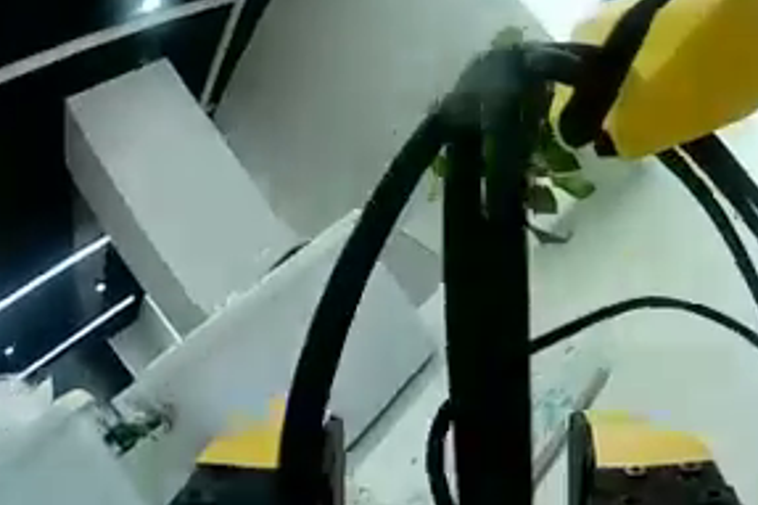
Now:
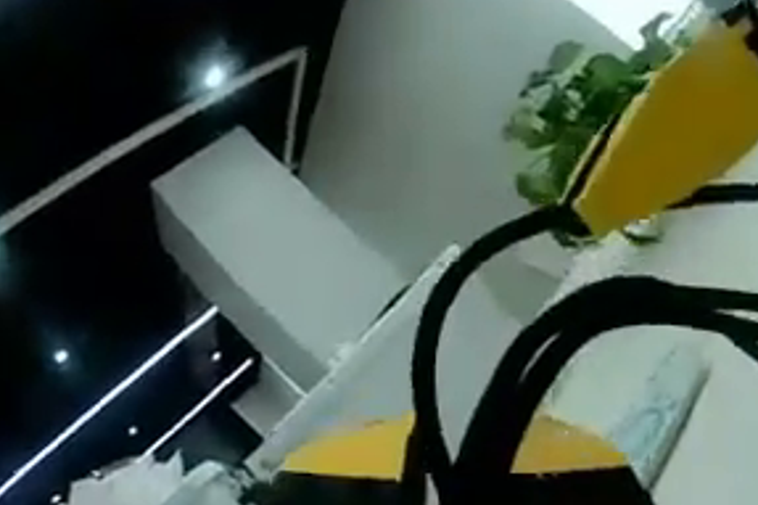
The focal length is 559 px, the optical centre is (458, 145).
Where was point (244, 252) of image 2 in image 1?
[145, 186]
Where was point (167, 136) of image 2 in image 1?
[92, 54]
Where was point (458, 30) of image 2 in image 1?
[399, 4]
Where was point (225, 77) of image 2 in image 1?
[161, 6]
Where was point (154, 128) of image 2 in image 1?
[81, 43]
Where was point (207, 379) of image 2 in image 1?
[88, 309]
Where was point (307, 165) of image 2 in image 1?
[224, 110]
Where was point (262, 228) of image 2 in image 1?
[168, 165]
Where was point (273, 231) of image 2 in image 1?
[178, 170]
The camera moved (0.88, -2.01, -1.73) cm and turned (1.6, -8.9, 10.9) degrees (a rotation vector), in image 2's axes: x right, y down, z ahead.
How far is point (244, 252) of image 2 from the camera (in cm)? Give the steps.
Match in image 1: (145, 186)
Lens distortion: too large to triangulate
Depth ~ 287.1 cm
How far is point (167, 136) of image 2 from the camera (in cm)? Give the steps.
Match in image 1: (92, 54)
Lens distortion: too large to triangulate
Depth ~ 312.5 cm
